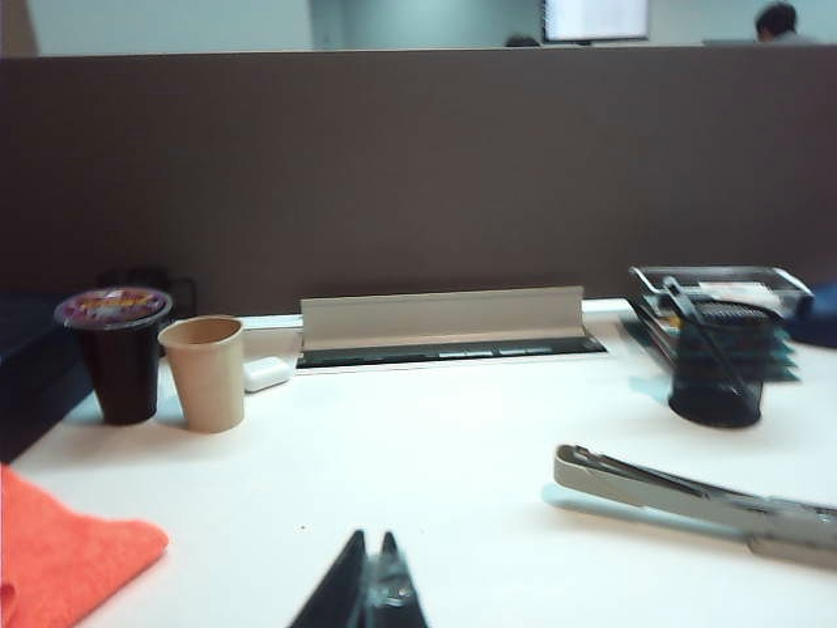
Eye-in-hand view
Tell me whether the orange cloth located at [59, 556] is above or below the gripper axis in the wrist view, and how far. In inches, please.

9.6 down

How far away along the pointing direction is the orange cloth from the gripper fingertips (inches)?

7.7

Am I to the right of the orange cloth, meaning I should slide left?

yes

